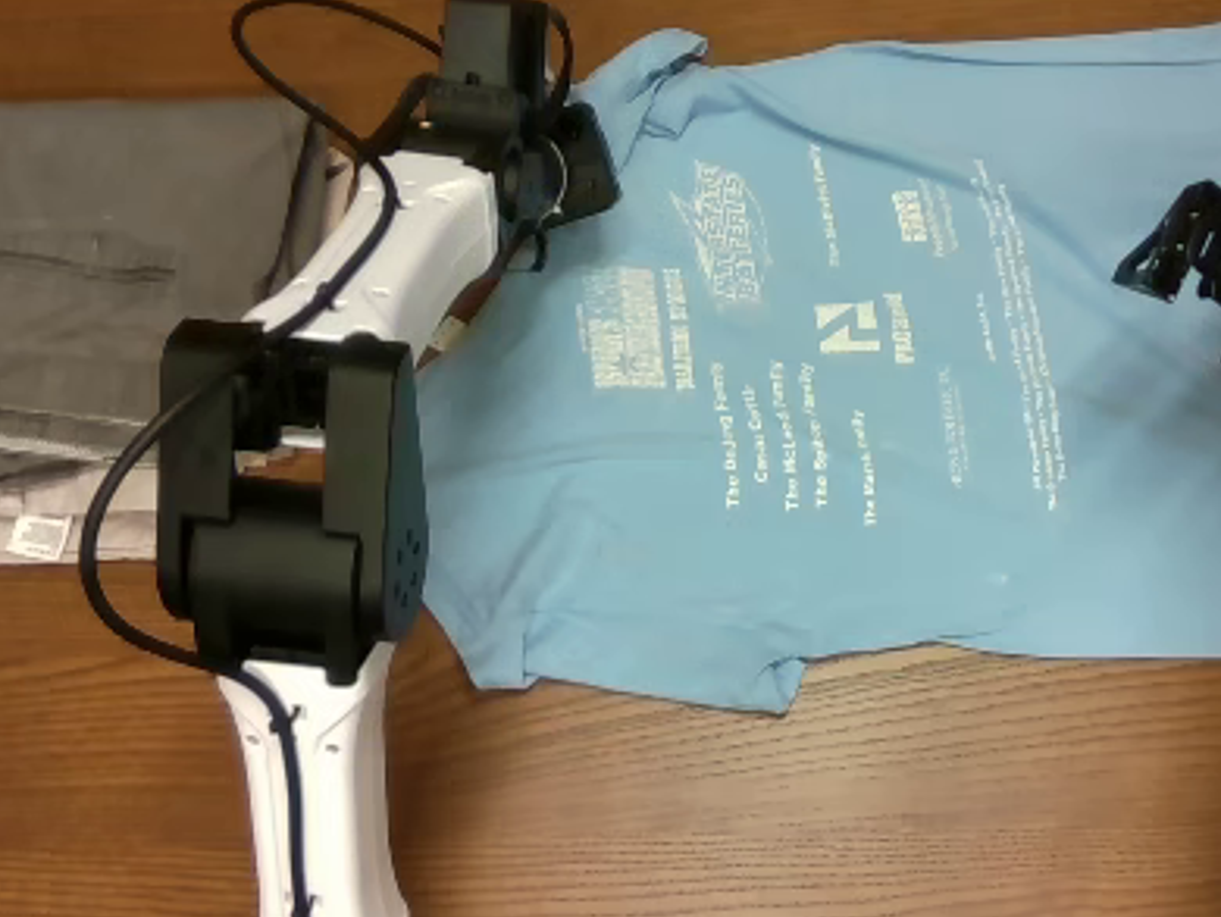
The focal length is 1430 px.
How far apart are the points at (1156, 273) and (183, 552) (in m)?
0.516
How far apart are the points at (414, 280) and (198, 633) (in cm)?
17.2
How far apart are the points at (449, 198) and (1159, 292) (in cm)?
38.4
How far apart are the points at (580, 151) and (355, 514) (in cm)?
40.8
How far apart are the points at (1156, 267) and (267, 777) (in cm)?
52.0
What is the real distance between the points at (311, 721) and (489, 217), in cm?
25.9
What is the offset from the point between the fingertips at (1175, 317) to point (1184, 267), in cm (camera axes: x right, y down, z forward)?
-2.1, -2.0, -9.0
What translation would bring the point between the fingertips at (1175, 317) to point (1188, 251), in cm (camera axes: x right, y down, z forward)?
-2.0, -2.8, -9.2
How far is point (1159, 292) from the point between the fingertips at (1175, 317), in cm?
10.0
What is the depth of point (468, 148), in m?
0.713
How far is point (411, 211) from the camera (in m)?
0.654
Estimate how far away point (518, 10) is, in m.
0.781
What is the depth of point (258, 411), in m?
0.585
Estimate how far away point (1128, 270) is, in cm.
84.7
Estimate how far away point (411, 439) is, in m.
0.568
